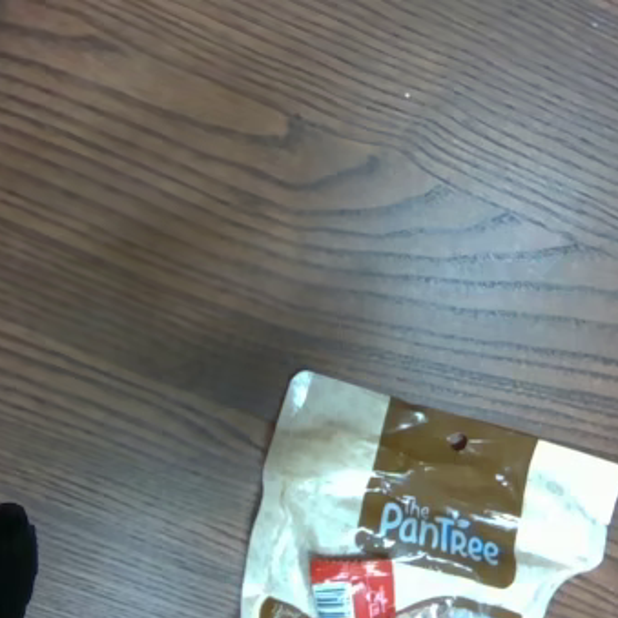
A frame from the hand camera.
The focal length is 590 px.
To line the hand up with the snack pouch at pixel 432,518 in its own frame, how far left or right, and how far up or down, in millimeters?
right by 40 and down by 108
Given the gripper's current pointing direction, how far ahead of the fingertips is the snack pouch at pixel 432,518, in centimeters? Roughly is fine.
12
